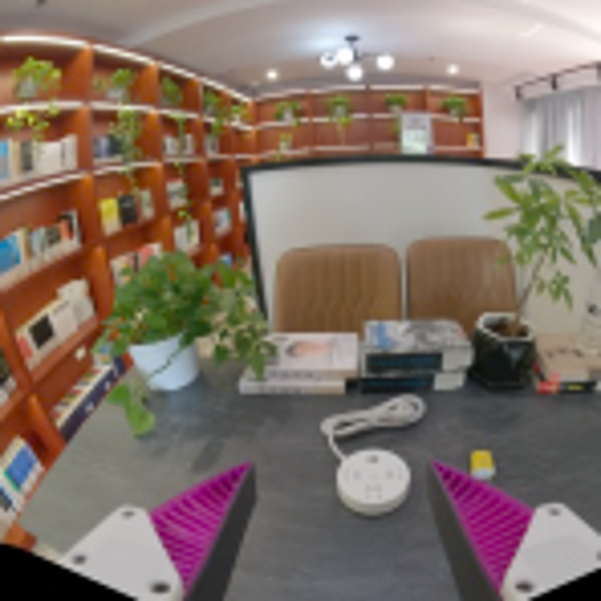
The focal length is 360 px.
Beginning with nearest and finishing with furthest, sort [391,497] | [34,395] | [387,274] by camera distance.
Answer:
[391,497]
[387,274]
[34,395]

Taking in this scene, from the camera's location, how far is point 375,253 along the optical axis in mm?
1114

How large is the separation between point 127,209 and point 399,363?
2.293 metres

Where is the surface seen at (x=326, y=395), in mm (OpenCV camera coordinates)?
(49, 182, 662)

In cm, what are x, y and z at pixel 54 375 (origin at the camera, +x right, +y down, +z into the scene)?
(-149.8, 40.9, 171.5)

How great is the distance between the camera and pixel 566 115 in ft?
8.152

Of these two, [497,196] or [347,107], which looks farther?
[347,107]

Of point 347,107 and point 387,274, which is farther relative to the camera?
point 347,107

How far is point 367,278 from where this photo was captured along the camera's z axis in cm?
113.0

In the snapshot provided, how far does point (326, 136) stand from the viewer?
14.948ft

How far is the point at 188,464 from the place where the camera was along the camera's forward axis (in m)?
0.526

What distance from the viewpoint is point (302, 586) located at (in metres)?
0.313

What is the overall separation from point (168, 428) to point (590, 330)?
87.9 centimetres

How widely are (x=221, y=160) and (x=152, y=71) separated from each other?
1.815 meters

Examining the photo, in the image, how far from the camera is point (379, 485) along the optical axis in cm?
41.5

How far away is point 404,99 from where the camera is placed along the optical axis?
4.153 metres

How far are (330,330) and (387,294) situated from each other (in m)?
0.225

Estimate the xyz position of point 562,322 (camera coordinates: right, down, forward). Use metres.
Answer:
(0.794, 0.053, 0.868)

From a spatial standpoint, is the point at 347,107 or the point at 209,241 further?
the point at 347,107

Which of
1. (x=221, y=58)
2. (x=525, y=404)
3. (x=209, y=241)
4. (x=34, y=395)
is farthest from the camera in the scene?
(x=209, y=241)

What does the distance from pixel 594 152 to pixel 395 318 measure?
294.7cm

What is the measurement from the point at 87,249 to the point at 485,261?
6.606 ft

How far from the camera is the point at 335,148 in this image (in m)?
4.600
